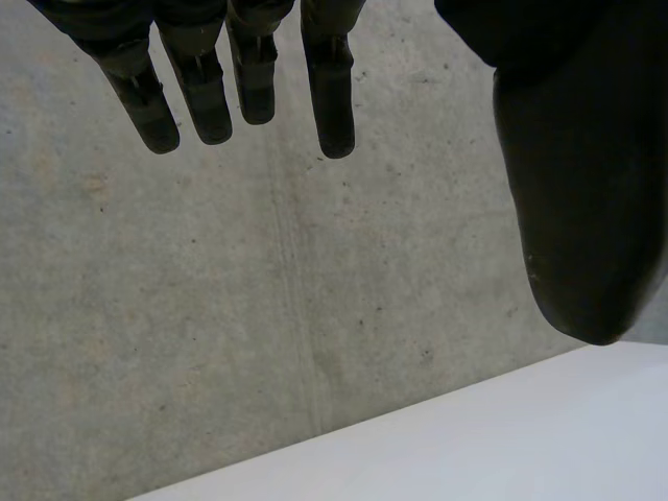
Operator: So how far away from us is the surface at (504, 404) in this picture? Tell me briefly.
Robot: 0.617 m or so.
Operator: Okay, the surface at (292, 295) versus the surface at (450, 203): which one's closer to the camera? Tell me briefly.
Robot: Going with the surface at (292, 295).
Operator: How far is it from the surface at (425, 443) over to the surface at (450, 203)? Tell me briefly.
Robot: Estimated: 0.417 m.
